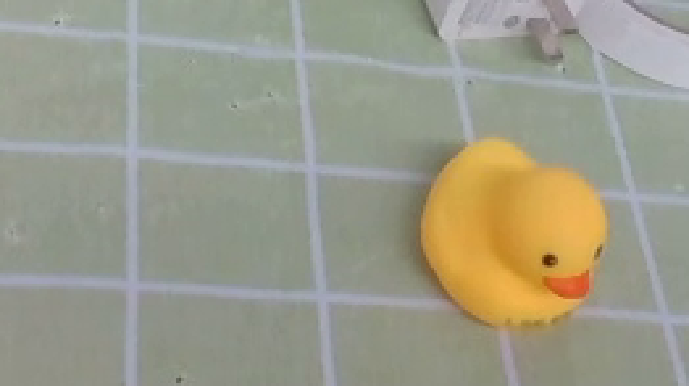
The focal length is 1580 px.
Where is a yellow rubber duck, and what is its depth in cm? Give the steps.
Location: (511, 224)
Endpoints: (473, 317), (545, 165)
Apparent span = sqrt((545 - 473)^2 + (317 - 165)^2) = 168 px
Physical span ≈ 4.3 cm
Distance = focal length * physical span / apparent span = 1580 * 4.3 / 168 = 40.4 cm
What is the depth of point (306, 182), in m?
0.423
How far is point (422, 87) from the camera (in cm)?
45.9
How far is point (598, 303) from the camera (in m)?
0.425
